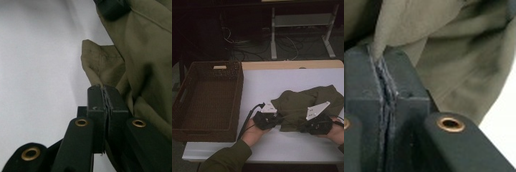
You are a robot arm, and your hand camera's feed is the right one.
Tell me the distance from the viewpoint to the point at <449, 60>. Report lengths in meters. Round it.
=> 0.15 m.
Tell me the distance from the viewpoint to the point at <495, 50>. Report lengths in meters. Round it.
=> 0.15 m.
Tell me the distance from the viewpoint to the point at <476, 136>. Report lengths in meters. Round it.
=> 0.07 m.
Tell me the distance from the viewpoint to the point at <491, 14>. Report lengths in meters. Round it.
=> 0.14 m.
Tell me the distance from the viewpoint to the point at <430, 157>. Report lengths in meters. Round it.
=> 0.07 m.
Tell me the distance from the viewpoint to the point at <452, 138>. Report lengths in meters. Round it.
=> 0.07 m.
